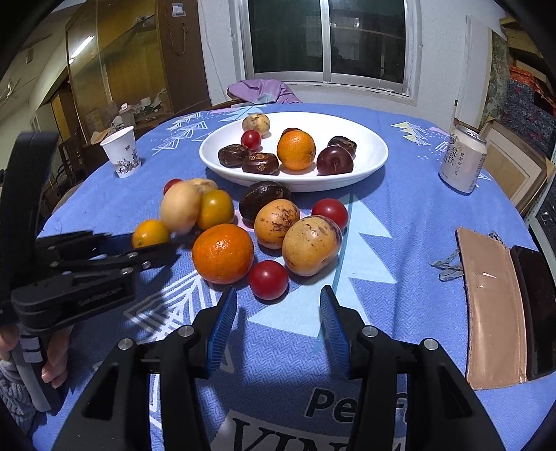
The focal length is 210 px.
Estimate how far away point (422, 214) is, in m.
0.198
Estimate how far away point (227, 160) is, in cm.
25.3
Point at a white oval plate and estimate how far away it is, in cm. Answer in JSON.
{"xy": [371, 154], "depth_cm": 25.8}
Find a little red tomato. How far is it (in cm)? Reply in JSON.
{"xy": [267, 276], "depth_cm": 13.5}
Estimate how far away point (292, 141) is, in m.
0.220
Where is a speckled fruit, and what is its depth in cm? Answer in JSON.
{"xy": [311, 243], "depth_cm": 13.2}
